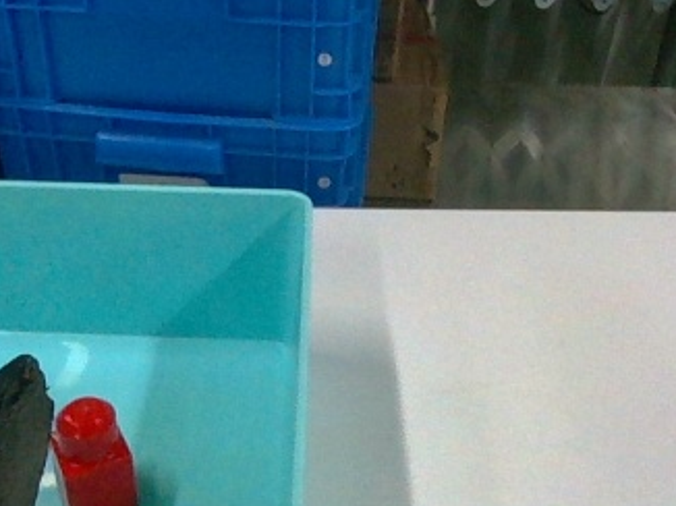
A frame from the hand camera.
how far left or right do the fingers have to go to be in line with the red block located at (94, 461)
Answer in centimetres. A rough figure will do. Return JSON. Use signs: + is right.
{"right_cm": -10}
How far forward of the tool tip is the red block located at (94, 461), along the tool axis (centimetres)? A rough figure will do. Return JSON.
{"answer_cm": 18}
